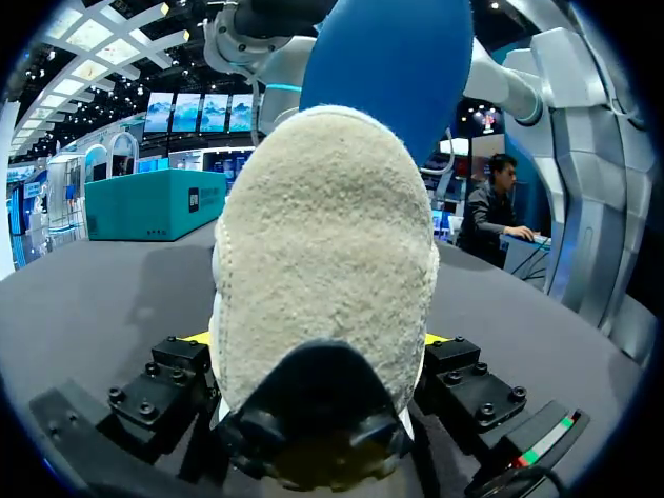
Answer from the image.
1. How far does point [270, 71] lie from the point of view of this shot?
0.221 meters
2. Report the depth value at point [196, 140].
4.130 meters
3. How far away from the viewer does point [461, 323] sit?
0.173 meters
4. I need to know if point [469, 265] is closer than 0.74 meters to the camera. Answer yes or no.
yes
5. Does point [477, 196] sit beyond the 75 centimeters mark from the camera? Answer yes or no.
yes
